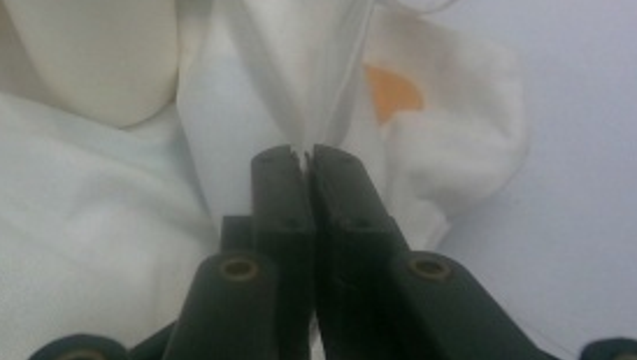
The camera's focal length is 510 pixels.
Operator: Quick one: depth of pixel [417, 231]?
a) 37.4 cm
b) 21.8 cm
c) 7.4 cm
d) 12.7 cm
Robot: b) 21.8 cm
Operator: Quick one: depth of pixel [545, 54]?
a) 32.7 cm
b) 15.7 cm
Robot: a) 32.7 cm
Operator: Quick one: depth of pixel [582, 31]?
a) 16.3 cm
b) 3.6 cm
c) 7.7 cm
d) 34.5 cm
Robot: d) 34.5 cm
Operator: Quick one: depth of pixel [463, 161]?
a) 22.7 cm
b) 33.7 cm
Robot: a) 22.7 cm
